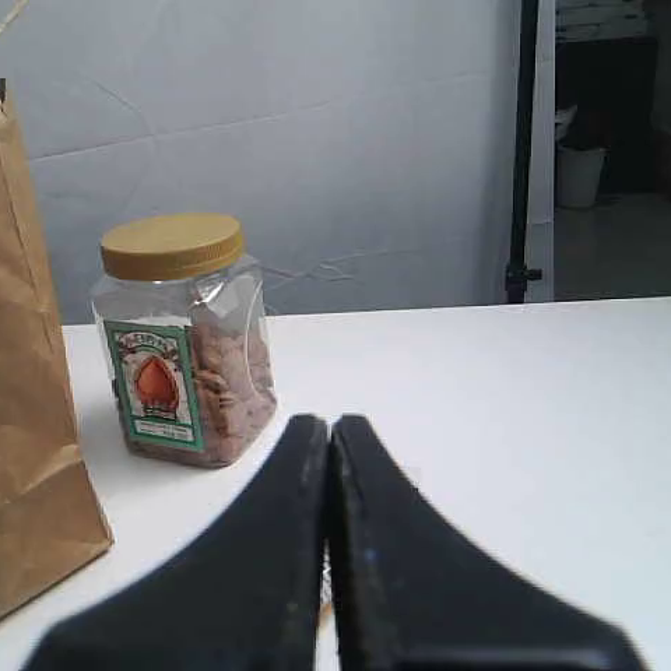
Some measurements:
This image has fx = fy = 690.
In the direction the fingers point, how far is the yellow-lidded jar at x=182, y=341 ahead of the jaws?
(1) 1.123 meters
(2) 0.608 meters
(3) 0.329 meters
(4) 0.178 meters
(3)
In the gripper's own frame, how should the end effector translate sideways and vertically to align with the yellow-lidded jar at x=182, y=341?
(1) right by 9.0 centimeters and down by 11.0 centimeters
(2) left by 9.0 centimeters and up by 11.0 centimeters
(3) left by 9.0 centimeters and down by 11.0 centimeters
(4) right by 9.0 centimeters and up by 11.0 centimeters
(3)
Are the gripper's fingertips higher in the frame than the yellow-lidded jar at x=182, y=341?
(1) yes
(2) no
(2)
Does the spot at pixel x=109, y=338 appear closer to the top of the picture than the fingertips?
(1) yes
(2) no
(1)
